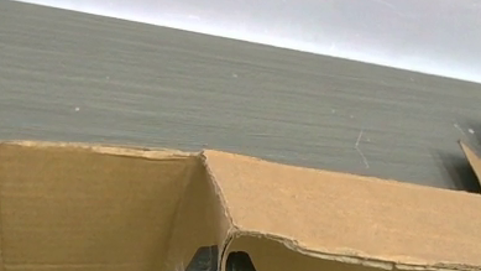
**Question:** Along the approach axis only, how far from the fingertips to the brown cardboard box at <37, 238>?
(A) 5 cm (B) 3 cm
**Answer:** (B)

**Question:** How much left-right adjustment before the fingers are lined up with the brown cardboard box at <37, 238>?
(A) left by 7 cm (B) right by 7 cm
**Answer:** (A)

